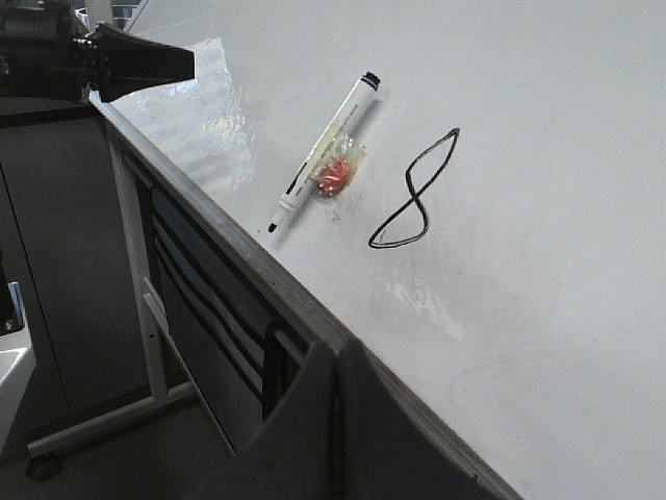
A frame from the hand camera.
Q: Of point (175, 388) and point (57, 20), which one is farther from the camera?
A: point (175, 388)
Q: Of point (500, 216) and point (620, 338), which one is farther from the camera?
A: point (500, 216)
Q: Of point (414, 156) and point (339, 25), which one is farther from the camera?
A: point (339, 25)
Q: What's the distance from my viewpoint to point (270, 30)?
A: 55.6 cm
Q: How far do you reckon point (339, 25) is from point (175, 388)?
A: 115.6 cm
